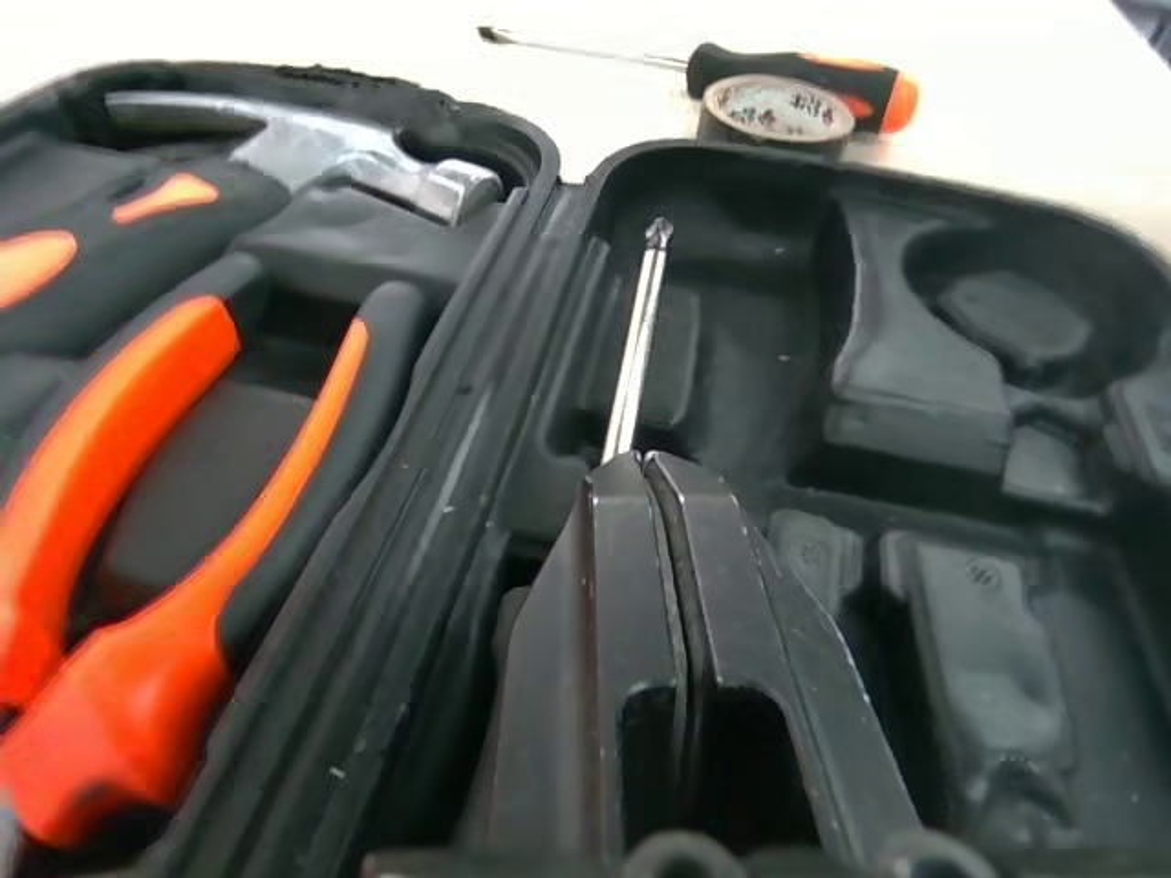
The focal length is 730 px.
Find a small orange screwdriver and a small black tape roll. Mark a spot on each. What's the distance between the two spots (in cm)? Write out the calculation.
Small orange screwdriver: at (880, 96), depth: about 25.5 cm
Small black tape roll: at (762, 110), depth: about 25.4 cm
Offset across the image: about 4.3 cm
Depth offset = 25.5 - 25.4 = 0.1 cm
Straight-line distance = sqrt(offset across the image^2 + depth offset^2) = sqrt(4.3^2 + 0.1^2) = 4.3 cm
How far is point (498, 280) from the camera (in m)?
0.148
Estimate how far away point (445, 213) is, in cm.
17.2
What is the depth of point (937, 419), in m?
0.138
